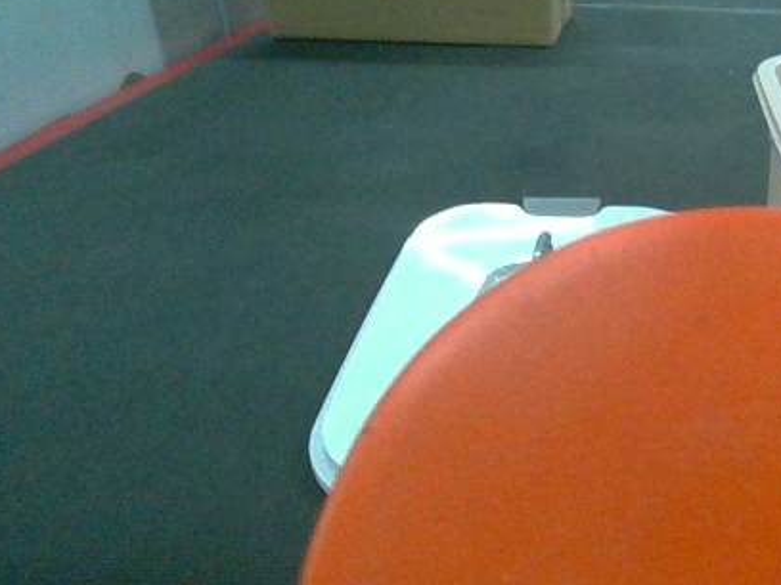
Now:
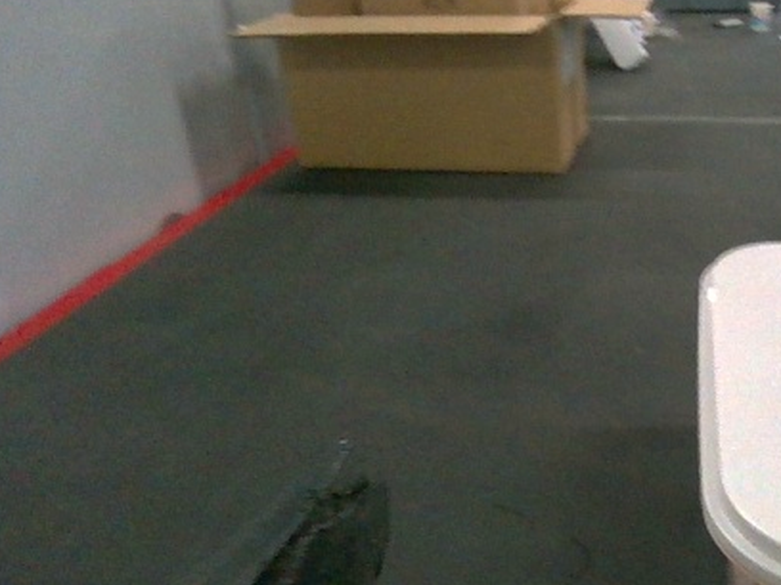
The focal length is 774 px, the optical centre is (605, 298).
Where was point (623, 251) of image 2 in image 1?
[627, 106]
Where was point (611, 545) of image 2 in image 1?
hidden
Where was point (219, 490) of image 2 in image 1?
[229, 295]
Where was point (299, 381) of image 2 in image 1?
[302, 207]
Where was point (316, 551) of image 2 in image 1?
on the gripper
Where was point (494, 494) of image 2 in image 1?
hidden
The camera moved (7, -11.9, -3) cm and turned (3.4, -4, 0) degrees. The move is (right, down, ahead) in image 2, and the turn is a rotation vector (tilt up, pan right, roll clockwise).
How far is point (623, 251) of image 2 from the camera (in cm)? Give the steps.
In image 1: (627, 106)
Lens distortion: small
With the camera's turn undone = (627, 106) rotated by (-3.4, 4, 0) degrees = (681, 153)
Disparity in y = 153 - 251 = -98 px
Pixels from centre = 153 - 298 = -145 px
Depth = (focal length · move down - pixels from centre · move ahead) / disparity = (774 · (-11.9) - (-145) · (-3)) / (-98) = (-9210.6 - 435) / (-98) = -9645.6 / (-98) = 98.4 cm
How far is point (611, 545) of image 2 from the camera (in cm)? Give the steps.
In image 1: hidden, so can't triangulate
Depth by eye ≈ 53.5 cm
